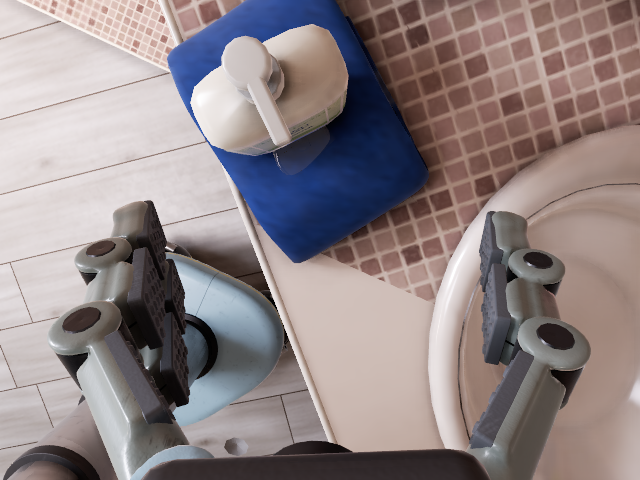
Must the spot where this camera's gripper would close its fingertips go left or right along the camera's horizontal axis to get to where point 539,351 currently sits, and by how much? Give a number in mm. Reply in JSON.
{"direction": "right", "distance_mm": 48}

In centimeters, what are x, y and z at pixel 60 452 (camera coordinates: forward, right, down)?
(54.9, -37.4, 30.6)

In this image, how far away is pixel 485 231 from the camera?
0.138 meters

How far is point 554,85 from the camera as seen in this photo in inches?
14.20

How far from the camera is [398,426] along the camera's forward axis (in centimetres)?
43.1

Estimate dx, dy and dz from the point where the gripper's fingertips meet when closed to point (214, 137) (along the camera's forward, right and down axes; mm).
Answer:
(89, -67, -64)

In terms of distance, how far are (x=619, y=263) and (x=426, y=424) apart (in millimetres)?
313

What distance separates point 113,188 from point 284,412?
37.41 inches

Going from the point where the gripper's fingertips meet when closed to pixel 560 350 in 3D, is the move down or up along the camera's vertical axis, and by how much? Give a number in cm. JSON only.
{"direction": "down", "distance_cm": 2.4}

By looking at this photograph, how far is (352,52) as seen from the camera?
324mm

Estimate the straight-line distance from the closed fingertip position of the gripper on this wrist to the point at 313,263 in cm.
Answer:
25.7

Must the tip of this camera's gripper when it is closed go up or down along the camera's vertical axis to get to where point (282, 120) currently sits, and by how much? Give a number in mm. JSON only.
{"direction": "up", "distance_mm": 58}

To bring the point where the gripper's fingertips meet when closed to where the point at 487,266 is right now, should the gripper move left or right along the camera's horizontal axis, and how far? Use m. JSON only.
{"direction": "right", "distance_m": 0.053}

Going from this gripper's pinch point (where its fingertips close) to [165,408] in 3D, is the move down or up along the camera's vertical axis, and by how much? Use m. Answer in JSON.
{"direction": "down", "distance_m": 0.030}

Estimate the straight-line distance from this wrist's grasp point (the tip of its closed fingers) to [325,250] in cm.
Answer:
25.3

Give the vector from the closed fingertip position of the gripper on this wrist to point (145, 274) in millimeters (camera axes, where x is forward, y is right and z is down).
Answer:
(-46, -48, 9)

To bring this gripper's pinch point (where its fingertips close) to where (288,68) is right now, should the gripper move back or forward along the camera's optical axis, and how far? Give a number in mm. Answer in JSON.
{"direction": "forward", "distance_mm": 70}

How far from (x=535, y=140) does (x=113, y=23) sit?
1.142m

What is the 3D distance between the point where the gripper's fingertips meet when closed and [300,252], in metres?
0.223

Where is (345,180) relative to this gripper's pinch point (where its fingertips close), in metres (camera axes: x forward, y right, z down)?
(0.191, 0.021, -0.053)
